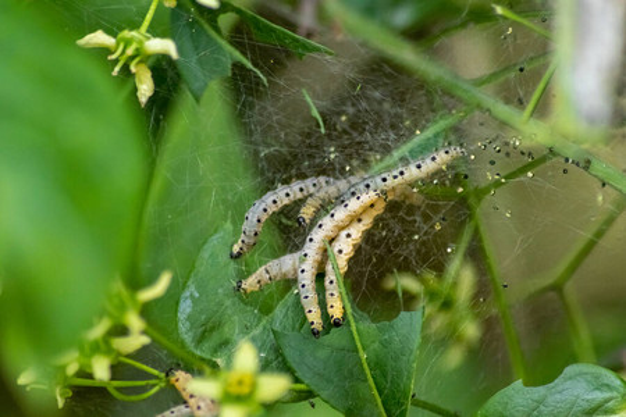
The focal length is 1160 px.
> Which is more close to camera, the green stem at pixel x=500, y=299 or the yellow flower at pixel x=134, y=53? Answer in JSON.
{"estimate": "yellow flower"}
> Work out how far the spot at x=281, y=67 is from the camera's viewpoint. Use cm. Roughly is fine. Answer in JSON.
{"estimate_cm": 15}
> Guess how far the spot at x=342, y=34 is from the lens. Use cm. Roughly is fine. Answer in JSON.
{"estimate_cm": 15}
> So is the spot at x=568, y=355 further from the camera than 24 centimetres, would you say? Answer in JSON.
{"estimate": false}
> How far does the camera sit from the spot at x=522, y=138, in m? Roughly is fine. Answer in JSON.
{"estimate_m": 0.14}
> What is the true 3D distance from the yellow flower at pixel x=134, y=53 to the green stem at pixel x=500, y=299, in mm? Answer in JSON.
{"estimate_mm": 60}
